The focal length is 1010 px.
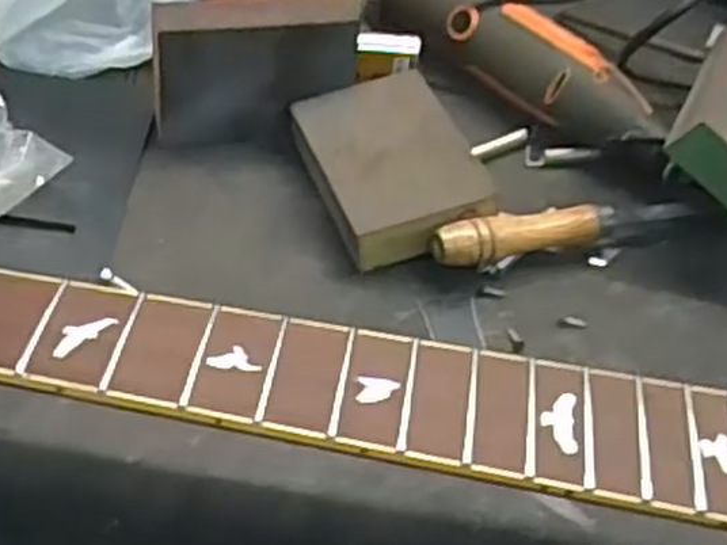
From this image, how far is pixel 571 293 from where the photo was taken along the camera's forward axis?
471 millimetres

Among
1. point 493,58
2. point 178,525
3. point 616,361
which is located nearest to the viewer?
point 178,525

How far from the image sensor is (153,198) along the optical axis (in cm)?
49.0

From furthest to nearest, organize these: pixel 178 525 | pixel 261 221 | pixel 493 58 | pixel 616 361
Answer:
pixel 493 58 → pixel 261 221 → pixel 616 361 → pixel 178 525

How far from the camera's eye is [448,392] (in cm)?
33.9

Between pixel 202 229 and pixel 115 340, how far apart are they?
5.75 inches

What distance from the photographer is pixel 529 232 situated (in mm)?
461

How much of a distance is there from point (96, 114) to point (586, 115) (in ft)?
0.83

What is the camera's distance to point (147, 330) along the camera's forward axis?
1.129 ft

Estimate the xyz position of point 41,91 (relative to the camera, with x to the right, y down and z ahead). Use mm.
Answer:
(-172, -97, 532)

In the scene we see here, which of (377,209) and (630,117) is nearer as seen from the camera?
(377,209)

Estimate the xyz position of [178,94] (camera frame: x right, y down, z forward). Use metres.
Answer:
(-0.091, -0.087, 0.490)

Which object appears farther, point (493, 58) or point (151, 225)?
point (493, 58)

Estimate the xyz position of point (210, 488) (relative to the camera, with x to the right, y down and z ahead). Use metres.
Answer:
(-0.057, 0.081, 0.376)

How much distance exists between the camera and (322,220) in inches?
19.53

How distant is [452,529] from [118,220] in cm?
21.6

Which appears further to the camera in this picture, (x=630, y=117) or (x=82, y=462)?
(x=630, y=117)

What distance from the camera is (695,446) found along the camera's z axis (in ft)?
1.10

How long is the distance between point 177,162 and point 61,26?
0.11 m

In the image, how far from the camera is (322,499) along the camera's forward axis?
14.79 inches

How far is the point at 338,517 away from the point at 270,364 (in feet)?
0.23

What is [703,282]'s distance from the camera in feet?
1.63

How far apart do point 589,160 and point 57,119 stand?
276 mm
